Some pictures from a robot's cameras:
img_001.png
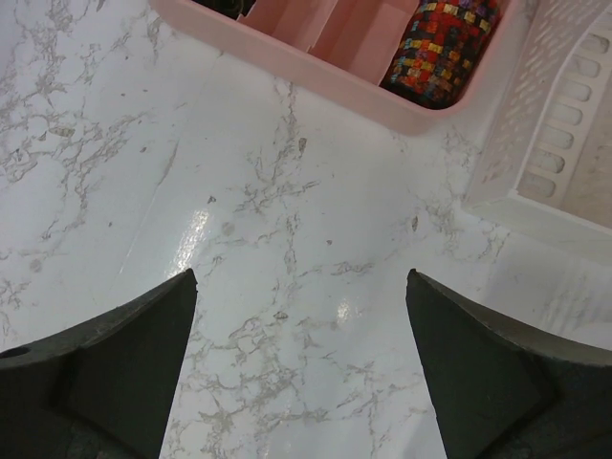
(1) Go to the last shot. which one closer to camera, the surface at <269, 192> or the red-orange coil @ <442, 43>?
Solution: the red-orange coil @ <442, 43>
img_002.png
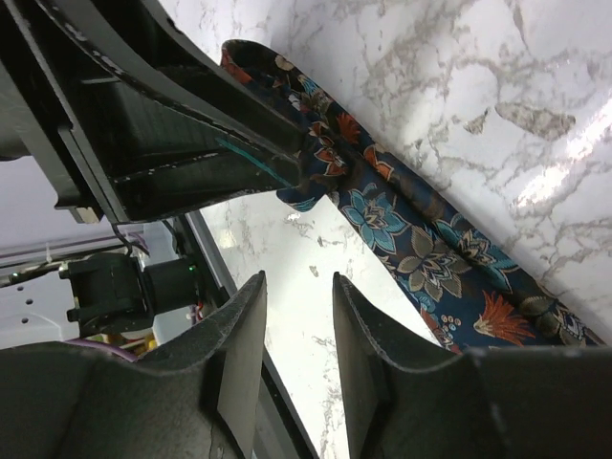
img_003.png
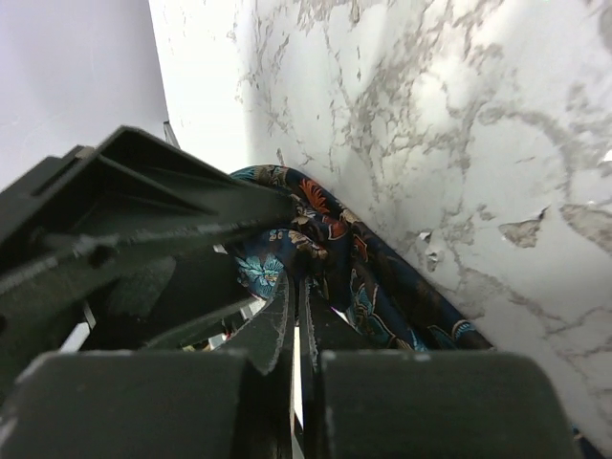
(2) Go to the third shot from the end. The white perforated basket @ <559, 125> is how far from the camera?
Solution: 34.1 cm
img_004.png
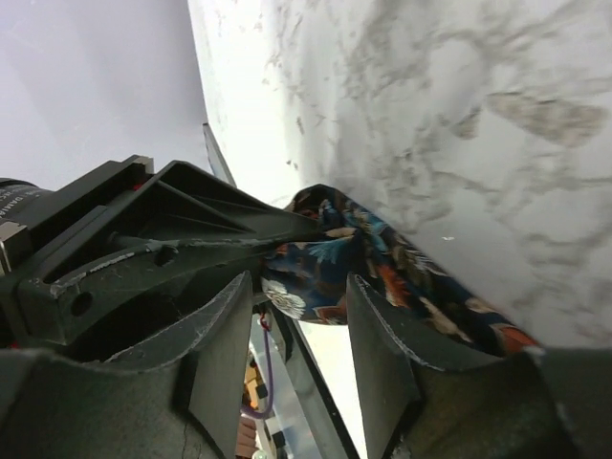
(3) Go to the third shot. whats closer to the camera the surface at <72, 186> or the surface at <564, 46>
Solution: the surface at <564, 46>
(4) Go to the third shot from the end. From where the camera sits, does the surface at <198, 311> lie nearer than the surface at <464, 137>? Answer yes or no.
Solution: no
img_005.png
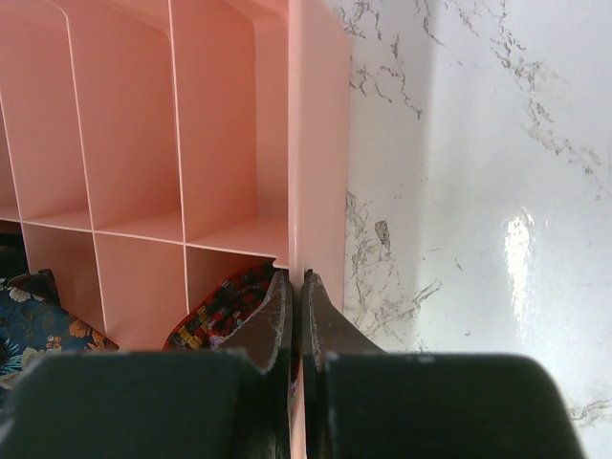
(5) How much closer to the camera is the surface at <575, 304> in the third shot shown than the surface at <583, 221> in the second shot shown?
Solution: 5.0 cm
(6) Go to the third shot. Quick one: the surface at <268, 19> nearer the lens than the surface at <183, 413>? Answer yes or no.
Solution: no
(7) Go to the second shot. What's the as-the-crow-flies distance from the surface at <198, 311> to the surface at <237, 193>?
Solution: 35.7 cm
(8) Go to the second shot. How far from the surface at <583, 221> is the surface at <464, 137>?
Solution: 5.2 cm
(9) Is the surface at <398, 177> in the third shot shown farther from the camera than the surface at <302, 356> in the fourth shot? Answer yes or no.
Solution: no
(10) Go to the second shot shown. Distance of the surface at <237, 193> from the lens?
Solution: 17.4 cm
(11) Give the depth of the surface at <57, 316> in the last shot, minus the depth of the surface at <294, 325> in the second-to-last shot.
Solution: -20.0 cm
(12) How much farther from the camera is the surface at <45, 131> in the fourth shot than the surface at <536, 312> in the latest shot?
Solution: 36.2 cm
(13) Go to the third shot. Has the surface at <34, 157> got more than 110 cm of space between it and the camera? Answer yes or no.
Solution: no
